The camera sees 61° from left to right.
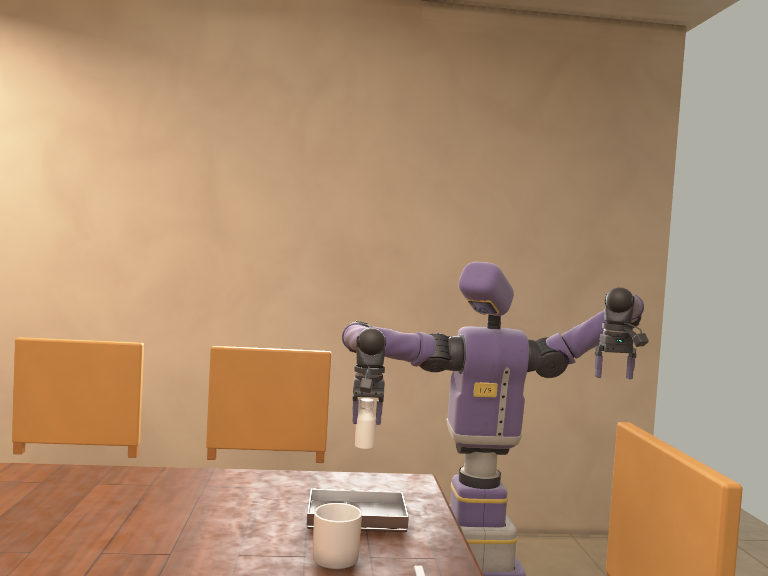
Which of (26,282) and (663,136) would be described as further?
(663,136)

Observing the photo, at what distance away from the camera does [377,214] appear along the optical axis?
319.1 cm

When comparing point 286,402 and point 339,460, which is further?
point 339,460

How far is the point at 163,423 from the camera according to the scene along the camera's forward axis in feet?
10.35

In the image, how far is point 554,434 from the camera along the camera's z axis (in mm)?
3334

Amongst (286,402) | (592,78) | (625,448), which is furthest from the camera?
(592,78)

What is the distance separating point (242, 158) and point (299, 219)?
0.39m

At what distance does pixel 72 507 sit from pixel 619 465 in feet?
4.06

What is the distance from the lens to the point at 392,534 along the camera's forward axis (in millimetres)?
1427

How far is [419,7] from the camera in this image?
124.15 inches

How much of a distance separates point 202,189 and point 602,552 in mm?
2592

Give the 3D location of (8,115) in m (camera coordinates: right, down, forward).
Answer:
(-1.722, -0.791, 3.013)

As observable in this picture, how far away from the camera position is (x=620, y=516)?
4.868 feet

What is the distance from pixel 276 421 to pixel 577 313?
1.71m

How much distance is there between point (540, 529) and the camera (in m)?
3.36

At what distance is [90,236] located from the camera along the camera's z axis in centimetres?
307.6

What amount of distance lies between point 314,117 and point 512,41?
1.03 meters

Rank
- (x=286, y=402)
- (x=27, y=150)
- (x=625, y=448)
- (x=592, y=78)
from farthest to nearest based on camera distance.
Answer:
(x=592, y=78) > (x=27, y=150) > (x=286, y=402) > (x=625, y=448)

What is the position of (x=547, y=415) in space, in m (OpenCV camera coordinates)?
(0.827, 0.645, 3.325)

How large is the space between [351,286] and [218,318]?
2.150 ft

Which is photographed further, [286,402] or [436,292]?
[436,292]

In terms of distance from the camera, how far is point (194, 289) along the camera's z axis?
123.33 inches

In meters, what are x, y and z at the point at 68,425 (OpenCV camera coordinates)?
(-1.080, 0.471, 2.250)
